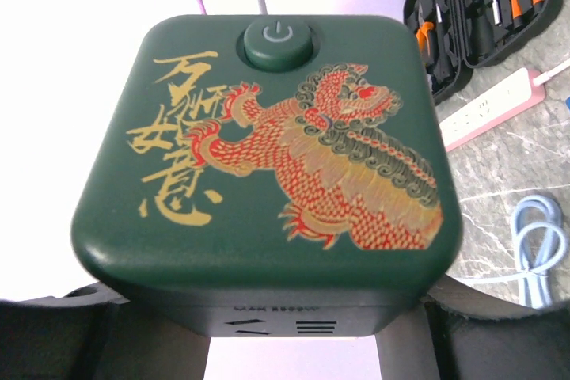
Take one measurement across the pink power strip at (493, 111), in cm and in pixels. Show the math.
Physical size: about 5.0 cm
Edges: (483, 93), (500, 124)
Apparent size = sqrt((500 - 483)^2 + (124 - 93)^2) = 35 px
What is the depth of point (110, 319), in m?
0.062
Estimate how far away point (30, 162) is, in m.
0.615
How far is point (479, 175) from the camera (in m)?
0.528
